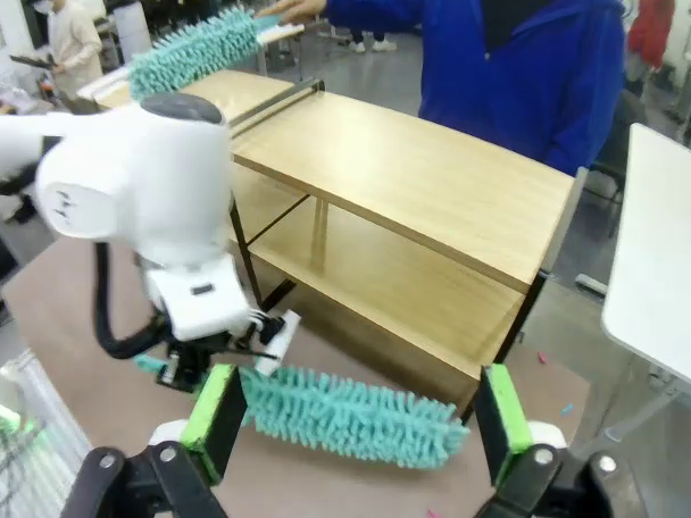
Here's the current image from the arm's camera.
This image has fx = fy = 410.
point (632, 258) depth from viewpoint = 818 millimetres.
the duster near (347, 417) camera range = 452 millimetres.
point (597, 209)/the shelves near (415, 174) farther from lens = Point (597, 209).
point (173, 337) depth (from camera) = 381 millimetres.
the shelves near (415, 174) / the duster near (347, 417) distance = 287 millimetres.
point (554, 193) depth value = 422 millimetres.
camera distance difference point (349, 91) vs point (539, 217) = 2733 millimetres.
